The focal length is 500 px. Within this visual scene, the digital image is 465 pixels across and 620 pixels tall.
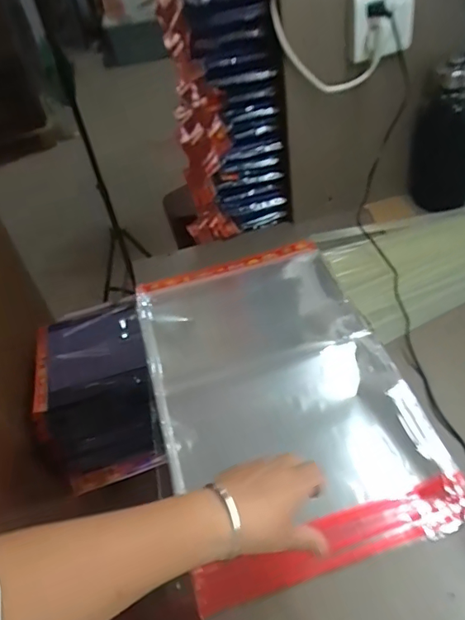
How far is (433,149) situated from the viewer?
82.9 centimetres

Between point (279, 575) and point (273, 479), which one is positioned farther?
point (279, 575)

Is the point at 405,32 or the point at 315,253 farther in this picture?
the point at 315,253

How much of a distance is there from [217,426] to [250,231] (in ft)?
1.407

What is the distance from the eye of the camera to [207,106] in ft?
2.654

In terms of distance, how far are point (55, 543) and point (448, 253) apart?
678 mm

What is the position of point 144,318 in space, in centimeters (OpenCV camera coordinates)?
(-13.5, 1.3, 76.9)

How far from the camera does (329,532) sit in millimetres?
507

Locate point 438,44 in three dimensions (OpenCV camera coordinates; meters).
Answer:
(0.300, -0.388, 0.724)

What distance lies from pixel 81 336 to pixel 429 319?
3.034 feet

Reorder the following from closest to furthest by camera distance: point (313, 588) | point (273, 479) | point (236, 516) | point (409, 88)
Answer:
point (236, 516)
point (273, 479)
point (313, 588)
point (409, 88)

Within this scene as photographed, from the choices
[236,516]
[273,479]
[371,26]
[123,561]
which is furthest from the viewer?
[371,26]

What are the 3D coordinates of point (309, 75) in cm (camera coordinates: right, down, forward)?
(11.0, -33.6, 71.5)

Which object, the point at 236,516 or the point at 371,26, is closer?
the point at 236,516

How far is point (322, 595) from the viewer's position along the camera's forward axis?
0.476 metres

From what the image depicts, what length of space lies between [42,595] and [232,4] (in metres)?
0.718

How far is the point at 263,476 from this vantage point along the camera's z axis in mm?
420

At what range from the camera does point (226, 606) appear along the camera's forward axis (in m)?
0.475

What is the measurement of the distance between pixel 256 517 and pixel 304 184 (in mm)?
624

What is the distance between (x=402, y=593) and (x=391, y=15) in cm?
70.3

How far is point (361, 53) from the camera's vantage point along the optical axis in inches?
27.74

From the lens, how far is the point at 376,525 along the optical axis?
0.509m

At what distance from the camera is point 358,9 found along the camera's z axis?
0.666 meters
